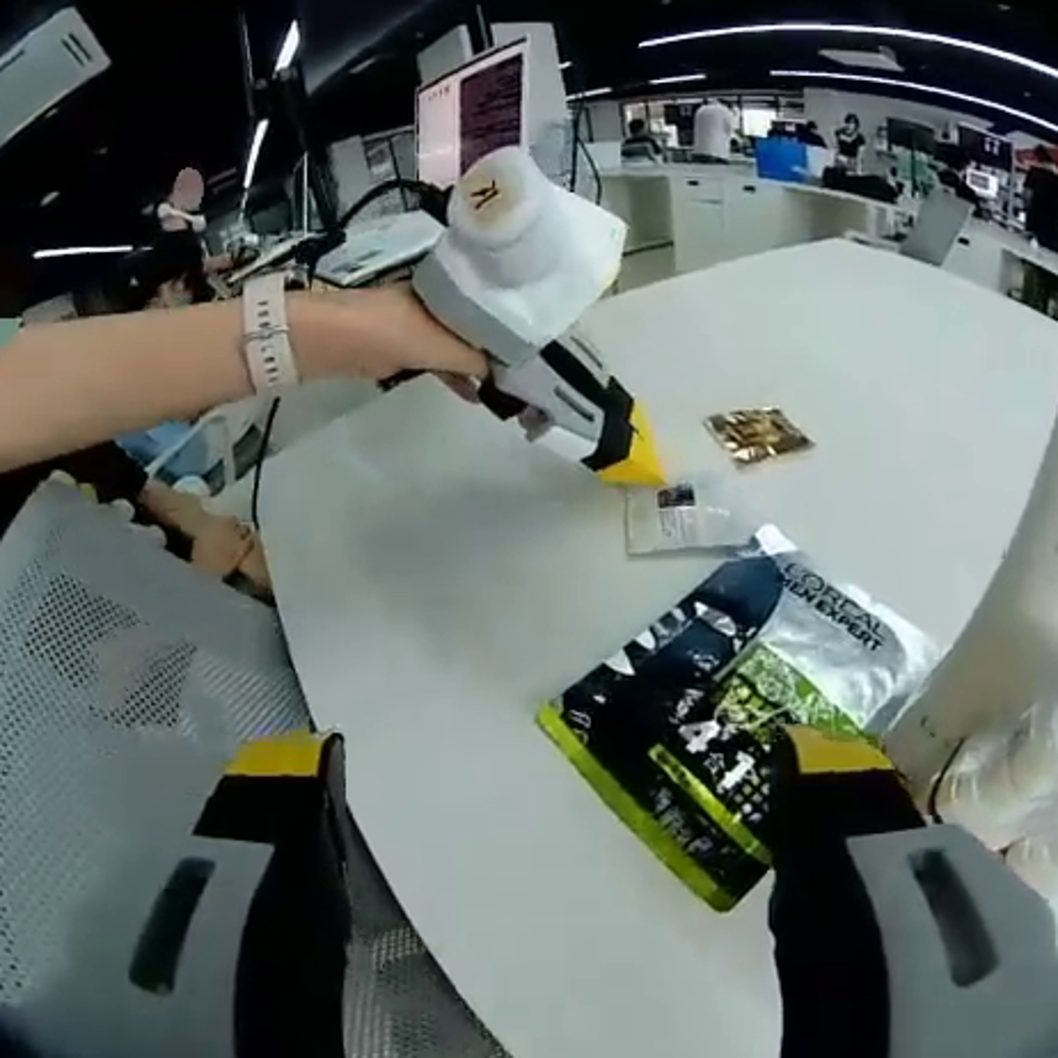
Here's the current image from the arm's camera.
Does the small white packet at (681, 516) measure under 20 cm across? Yep
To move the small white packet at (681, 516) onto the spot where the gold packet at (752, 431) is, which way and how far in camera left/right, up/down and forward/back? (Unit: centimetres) Right 6.7 cm, up 6.1 cm and forward 4.8 cm
